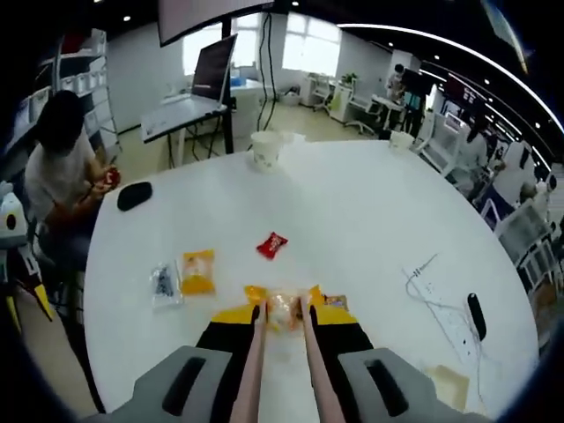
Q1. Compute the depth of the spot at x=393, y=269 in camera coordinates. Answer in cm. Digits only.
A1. 27.9

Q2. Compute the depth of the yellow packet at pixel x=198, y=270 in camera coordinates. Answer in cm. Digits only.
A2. 22.9

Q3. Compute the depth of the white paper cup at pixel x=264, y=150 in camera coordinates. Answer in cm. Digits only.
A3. 38.8

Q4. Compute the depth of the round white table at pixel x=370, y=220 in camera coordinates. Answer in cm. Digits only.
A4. 35.5

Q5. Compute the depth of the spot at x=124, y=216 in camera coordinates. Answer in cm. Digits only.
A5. 30.2

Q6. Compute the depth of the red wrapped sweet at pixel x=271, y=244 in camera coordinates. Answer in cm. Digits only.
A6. 28.4

